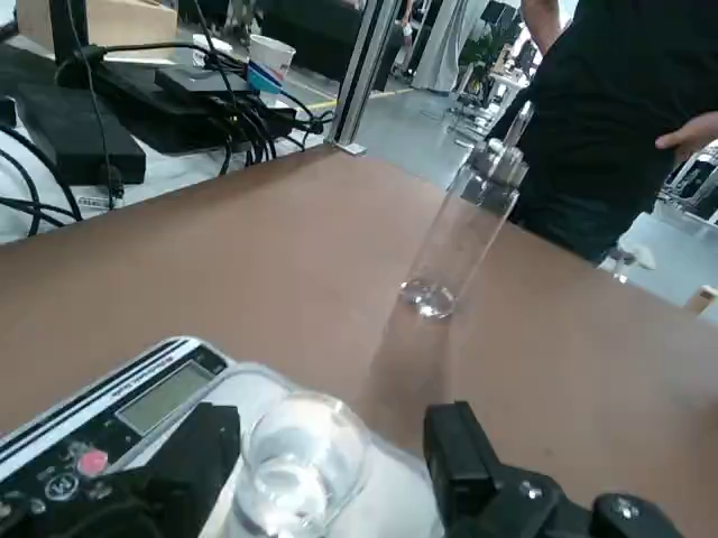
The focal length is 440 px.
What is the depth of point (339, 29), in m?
4.665
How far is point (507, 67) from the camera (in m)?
5.871
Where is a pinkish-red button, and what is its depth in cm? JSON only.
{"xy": [93, 462], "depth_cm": 20.7}
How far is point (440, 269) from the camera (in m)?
0.414
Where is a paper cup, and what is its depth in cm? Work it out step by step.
Location: (270, 56)
Edges: (249, 58), (286, 72)
Size in pixels = √((286 - 249)² + (72 - 58)²) = 40 px
Real size ≈ 5.7 cm
Distance from the camera = focal length × real size / size in pixels = 440 × 5.7 / 40 = 62.7 cm
